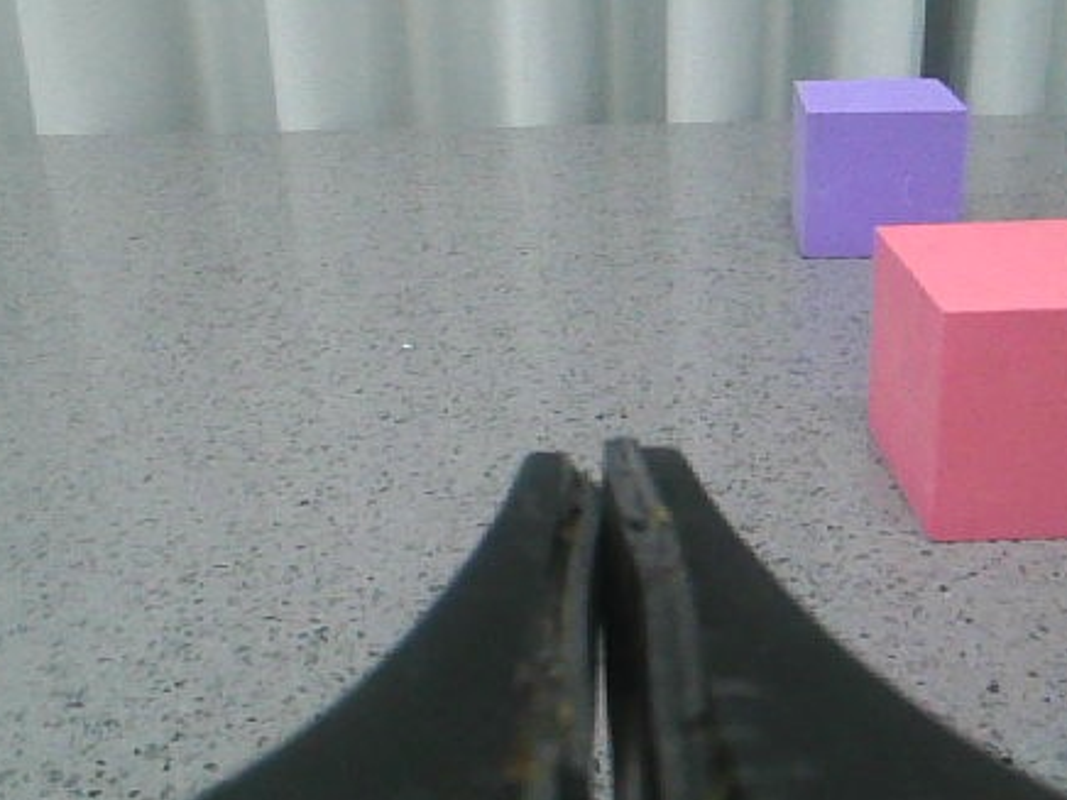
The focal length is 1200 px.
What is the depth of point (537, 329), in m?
0.42
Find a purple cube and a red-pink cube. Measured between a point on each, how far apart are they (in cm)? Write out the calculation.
Purple cube: at (879, 140), depth ≈ 46.0 cm
Red-pink cube: at (1038, 346), depth ≈ 27.2 cm
Difference in the image plane ≈ 6.5 cm
Depth difference = 46.0 − 27.2 = 18.8 cm
Straight-line distance = √(difference in the image plane² + depth difference²) = √(6.5² + 18.8²) = 19.9 cm
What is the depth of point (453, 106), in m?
0.73
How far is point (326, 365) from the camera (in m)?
0.40
